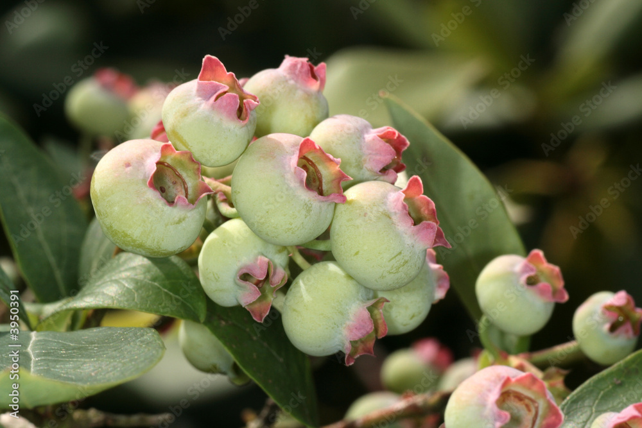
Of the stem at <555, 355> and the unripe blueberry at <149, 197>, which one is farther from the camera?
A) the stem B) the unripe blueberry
A)
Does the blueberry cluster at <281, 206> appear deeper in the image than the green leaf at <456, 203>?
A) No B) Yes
A)
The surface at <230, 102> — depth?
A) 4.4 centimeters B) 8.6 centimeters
B)
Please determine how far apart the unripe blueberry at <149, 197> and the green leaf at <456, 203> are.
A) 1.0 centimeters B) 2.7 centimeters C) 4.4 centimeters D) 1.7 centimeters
C)
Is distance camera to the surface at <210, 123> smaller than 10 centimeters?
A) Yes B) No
A)
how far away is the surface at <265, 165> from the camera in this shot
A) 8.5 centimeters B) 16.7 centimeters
A)
